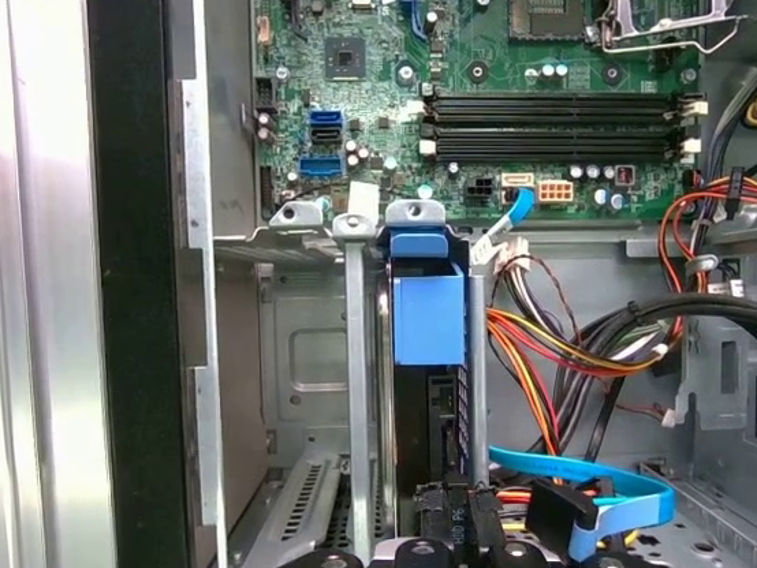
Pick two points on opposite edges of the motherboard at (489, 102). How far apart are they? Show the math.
Real size ≈ 23.0 cm
Edges: (254, 102), (693, 102)
Apparent size = 693 − 254 = 439 px
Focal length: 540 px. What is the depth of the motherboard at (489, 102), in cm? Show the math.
Depth = focal length × real size / apparent size = 540 × 23.0 / 439 = 28.3 cm
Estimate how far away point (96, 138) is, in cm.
13.4
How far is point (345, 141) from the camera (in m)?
0.289
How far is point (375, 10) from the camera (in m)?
0.286
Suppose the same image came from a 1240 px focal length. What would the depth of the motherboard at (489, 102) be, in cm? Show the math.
Depth = focal length × real size / apparent size = 1240 × 23.0 / 439 = 65.0 cm
